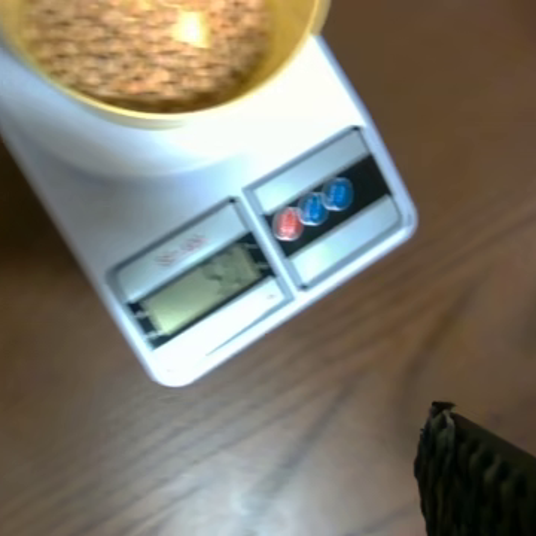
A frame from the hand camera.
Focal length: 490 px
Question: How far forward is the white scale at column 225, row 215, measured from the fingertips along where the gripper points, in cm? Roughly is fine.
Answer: Still 14 cm.

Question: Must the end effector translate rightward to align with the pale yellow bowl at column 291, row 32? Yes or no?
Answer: yes

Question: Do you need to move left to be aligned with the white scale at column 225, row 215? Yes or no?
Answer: no

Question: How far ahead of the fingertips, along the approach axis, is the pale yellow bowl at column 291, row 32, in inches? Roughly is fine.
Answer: Roughly 5 in ahead of the tips.

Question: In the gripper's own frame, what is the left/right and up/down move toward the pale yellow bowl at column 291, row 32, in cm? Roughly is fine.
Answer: Move the gripper 4 cm to the right and 7 cm up.

